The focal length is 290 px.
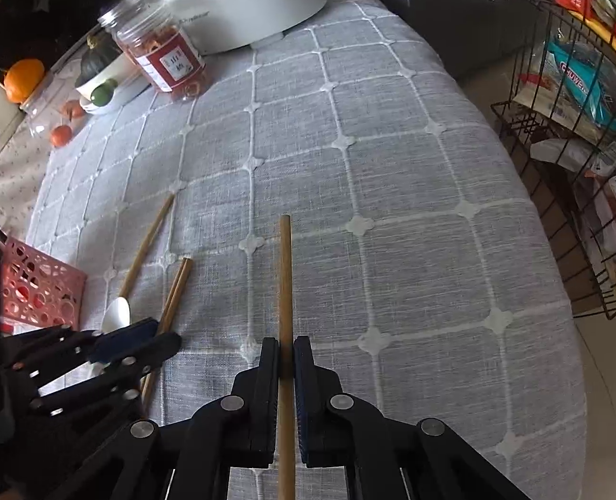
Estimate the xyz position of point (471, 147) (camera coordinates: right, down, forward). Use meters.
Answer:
(0.118, -0.075, 0.179)

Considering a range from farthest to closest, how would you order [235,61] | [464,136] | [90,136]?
[90,136] → [235,61] → [464,136]

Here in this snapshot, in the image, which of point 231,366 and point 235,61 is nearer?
point 231,366

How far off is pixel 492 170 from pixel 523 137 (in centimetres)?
20.3

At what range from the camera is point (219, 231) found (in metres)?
0.205

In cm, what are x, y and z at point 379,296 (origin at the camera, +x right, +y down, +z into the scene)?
(4.0, 2.5, 16.0)

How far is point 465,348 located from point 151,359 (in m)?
0.179

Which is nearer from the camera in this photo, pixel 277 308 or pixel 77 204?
pixel 277 308

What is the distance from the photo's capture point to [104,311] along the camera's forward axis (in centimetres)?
20.7

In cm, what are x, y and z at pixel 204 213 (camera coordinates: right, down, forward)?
(-7.9, -2.9, 21.5)

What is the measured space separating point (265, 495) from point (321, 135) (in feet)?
0.818

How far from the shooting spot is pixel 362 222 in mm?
179

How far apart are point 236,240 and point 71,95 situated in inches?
19.02

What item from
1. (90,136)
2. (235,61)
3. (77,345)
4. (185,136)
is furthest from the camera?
(90,136)

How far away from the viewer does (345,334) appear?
0.157m

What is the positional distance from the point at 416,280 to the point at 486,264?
45 millimetres

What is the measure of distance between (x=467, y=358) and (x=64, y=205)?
0.453 meters

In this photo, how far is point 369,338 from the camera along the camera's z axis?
152 mm

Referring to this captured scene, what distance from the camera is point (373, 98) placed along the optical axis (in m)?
0.215

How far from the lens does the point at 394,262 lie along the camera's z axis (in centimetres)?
16.5

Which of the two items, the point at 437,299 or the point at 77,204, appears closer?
the point at 437,299

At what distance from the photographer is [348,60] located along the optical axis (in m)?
0.241

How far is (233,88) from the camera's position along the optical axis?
26.9 cm
